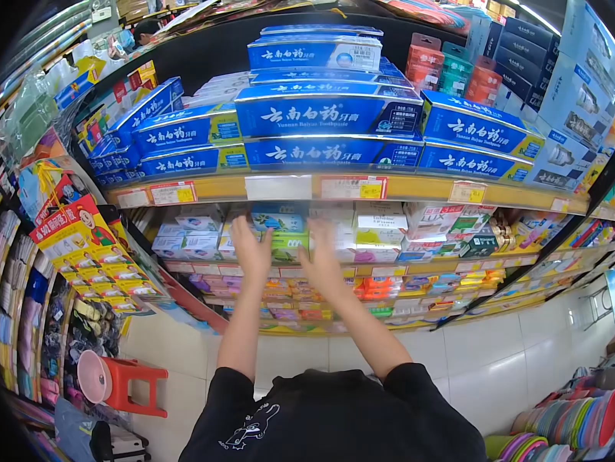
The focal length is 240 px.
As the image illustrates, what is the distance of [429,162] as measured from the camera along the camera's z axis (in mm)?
287

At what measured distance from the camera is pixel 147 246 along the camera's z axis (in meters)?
0.504

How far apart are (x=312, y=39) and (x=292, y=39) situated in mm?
29

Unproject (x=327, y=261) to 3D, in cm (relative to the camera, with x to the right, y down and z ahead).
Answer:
(3.5, 5.4, 41.6)

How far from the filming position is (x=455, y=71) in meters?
0.264

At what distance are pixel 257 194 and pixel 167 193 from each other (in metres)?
0.158

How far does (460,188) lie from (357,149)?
180 mm

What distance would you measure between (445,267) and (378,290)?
0.237 meters

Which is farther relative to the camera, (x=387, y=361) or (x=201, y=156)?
(x=387, y=361)

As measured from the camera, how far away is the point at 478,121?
0.226 m

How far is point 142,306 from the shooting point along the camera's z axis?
52.3 centimetres

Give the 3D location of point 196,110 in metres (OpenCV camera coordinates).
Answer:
(-0.153, -0.161, 0.265)

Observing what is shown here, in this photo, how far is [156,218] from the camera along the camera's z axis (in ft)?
1.934

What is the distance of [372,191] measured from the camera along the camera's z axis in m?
0.325

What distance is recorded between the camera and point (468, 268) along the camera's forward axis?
525mm

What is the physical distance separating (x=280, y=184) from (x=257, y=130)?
88 millimetres

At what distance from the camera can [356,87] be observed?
235 mm

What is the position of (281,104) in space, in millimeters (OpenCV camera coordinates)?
(-31, -140, 237)

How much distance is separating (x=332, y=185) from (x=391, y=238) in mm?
205

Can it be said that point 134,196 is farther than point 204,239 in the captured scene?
No
